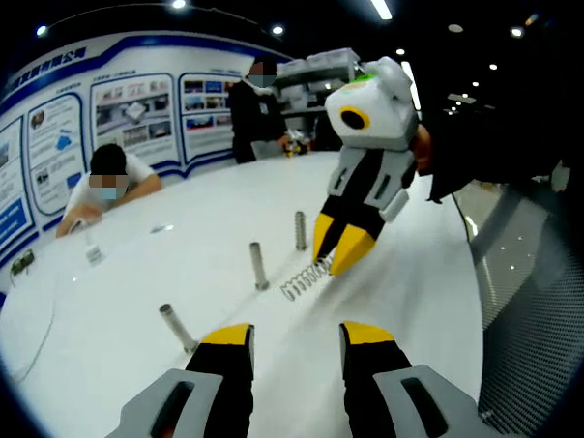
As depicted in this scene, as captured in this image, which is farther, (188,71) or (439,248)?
(188,71)

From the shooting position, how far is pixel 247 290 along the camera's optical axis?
22.6 centimetres

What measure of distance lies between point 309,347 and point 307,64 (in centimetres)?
286.1

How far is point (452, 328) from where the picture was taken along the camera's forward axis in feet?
0.447

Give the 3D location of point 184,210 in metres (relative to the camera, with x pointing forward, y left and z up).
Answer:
(0.522, 0.303, 0.027)

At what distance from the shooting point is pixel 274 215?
0.433m

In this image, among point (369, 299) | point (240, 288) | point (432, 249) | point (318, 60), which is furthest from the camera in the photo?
point (318, 60)

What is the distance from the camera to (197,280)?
0.798 ft

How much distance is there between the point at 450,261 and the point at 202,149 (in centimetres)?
248.9

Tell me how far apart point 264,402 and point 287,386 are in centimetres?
2.3

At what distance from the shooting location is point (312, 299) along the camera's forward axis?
20.8cm

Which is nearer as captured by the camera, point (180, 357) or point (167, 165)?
point (180, 357)

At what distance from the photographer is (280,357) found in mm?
144

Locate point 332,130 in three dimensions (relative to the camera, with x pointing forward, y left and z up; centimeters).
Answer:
(226.1, -47.6, 106.7)

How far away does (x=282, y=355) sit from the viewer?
0.480 ft

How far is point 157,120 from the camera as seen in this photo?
1.597m

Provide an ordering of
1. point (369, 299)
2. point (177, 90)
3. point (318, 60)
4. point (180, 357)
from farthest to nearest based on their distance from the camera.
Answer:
1. point (318, 60)
2. point (177, 90)
3. point (369, 299)
4. point (180, 357)

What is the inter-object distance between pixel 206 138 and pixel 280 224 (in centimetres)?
225.7

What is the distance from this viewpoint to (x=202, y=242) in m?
0.343

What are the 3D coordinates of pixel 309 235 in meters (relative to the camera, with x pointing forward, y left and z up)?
(0.341, -0.030, -0.027)

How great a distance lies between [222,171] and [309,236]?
35.65 inches

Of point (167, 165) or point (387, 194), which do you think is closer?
point (387, 194)

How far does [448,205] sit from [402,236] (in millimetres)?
267
